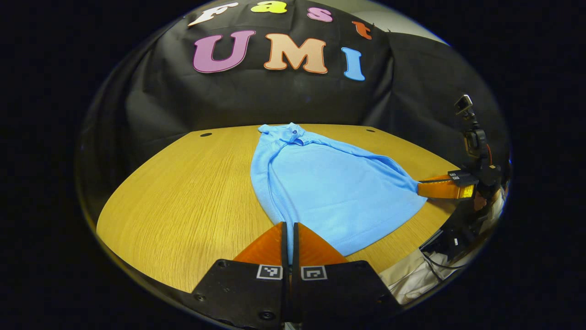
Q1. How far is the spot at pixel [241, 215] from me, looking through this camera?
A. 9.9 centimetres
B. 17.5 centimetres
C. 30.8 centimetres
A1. B.

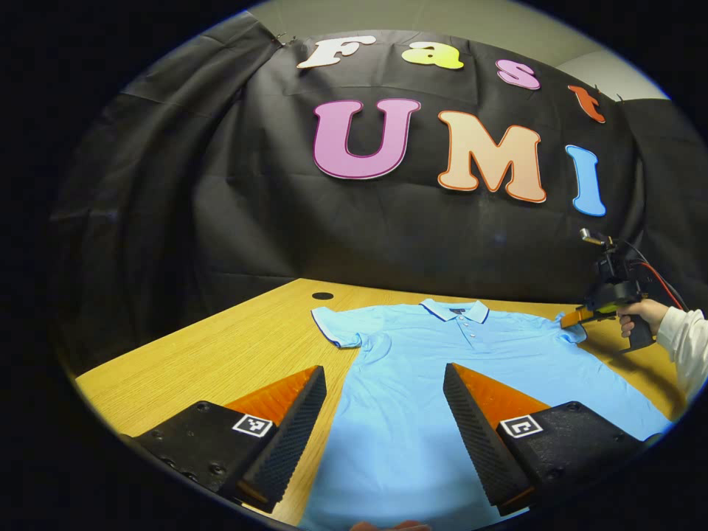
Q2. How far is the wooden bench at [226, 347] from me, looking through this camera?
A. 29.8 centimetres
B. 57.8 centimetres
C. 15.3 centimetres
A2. A.

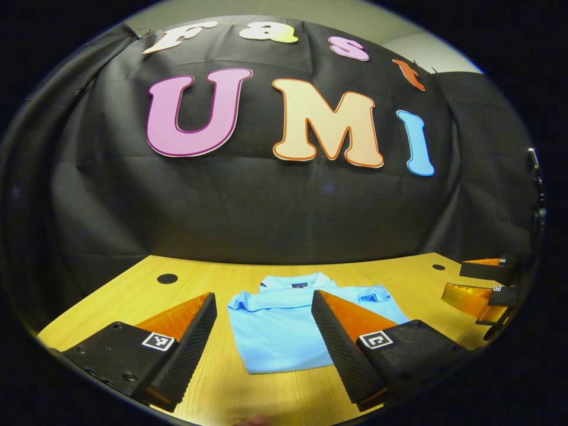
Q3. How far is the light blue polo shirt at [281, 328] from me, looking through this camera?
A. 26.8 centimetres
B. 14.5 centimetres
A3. A.

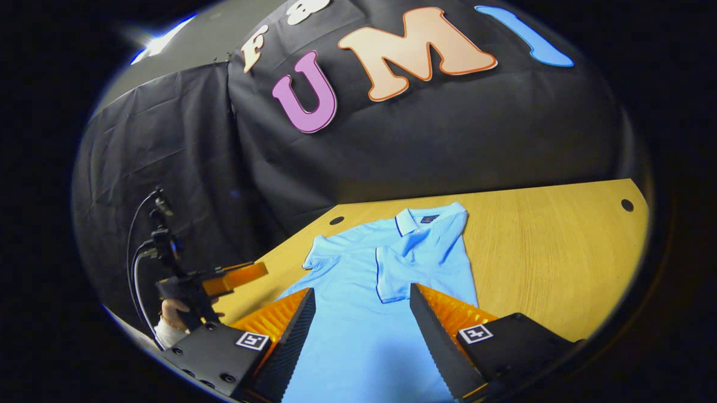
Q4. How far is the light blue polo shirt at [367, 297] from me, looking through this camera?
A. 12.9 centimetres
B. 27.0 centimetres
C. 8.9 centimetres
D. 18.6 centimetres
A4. B.

